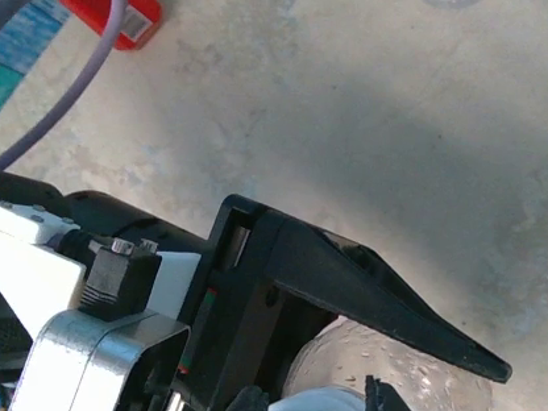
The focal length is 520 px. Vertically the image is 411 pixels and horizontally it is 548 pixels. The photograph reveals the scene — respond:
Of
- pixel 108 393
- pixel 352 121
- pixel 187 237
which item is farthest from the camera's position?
pixel 352 121

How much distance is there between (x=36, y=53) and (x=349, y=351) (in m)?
0.633

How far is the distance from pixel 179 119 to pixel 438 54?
0.230 m

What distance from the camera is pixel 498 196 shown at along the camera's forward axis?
334mm

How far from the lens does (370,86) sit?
39.7 cm

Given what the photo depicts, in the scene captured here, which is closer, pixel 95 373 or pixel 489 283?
pixel 95 373

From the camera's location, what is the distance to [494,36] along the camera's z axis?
0.361 meters

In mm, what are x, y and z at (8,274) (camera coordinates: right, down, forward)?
(-64, 17, 128)

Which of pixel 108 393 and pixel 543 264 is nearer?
pixel 108 393

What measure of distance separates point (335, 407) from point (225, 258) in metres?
0.090

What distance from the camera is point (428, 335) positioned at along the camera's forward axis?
0.487ft

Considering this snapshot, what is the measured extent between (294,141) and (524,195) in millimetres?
178

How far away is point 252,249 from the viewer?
0.546ft

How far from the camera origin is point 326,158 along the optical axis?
15.76 inches

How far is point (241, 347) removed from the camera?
166mm

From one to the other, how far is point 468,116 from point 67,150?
0.387 metres

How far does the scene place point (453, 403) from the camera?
0.147 metres

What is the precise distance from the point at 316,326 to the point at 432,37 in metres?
0.270

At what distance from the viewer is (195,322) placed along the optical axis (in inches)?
6.80

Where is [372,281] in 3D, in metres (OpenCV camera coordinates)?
(0.030, 0.023, 0.154)

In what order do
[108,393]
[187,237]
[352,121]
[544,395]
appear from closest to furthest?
[108,393]
[187,237]
[544,395]
[352,121]

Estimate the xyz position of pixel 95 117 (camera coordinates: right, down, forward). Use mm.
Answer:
(-176, -86, 529)

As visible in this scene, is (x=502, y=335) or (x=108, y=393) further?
(x=502, y=335)
